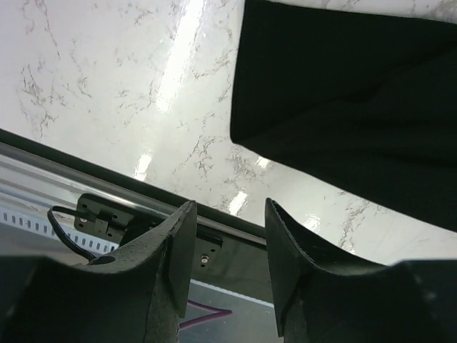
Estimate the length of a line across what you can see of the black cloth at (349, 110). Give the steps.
Real span: about 17.6 cm
Opposite edges: (341, 188), (361, 14)
Apparent span = sqrt((361 - 341)^2 + (188 - 14)^2) = 175 px
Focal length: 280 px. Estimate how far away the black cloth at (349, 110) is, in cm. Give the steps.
Depth = focal length * real span / apparent span = 280 * 17.6 / 175 = 28.2 cm
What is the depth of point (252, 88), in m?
0.26
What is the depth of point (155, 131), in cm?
30.3
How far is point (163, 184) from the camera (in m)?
0.34
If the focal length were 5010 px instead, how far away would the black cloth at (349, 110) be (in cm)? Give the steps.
Depth = focal length * real span / apparent span = 5010 * 17.6 / 175 = 503.9 cm
